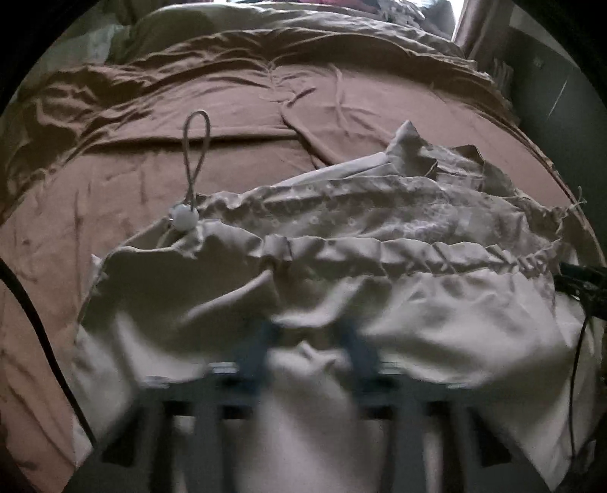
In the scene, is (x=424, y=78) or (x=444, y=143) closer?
(x=444, y=143)

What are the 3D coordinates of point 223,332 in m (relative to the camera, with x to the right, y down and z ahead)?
(-0.042, 0.036, 0.114)

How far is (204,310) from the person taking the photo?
11.4 cm

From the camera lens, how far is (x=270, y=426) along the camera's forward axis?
0.302 feet

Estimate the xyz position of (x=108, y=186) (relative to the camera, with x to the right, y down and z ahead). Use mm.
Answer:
(-206, -81, 173)

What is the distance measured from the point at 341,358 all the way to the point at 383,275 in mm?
55

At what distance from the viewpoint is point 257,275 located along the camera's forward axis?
12.7 centimetres

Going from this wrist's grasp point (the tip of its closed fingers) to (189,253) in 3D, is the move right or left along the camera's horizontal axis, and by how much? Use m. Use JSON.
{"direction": "left", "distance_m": 0.066}

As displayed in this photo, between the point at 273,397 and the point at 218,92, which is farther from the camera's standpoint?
the point at 218,92

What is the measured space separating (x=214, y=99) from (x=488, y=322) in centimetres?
40.2

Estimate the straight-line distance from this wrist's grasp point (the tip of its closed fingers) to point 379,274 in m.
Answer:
0.052

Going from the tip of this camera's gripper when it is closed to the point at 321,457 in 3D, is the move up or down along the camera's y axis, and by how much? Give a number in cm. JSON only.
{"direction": "down", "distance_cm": 5.6}

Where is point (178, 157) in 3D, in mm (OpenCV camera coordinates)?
(-127, -107, 195)

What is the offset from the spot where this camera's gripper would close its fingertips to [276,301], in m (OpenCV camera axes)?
(-0.014, -0.014, -0.007)

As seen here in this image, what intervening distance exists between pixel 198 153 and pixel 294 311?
7.13 inches

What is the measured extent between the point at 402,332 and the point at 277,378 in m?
0.069

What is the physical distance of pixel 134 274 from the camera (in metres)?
0.115

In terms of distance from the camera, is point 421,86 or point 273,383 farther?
point 421,86

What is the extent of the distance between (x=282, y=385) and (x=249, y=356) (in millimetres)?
29

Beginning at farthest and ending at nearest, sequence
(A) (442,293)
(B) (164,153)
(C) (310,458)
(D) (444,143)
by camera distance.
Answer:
(D) (444,143) > (B) (164,153) > (A) (442,293) > (C) (310,458)

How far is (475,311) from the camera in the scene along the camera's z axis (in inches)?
4.75

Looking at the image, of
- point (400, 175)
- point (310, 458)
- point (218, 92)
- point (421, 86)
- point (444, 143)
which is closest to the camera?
point (310, 458)

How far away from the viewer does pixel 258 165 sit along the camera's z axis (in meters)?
0.186

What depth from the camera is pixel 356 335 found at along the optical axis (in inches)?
4.00

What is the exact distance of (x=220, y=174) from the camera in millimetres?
181

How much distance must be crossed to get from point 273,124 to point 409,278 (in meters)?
0.206

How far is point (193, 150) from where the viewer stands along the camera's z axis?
20.0 cm
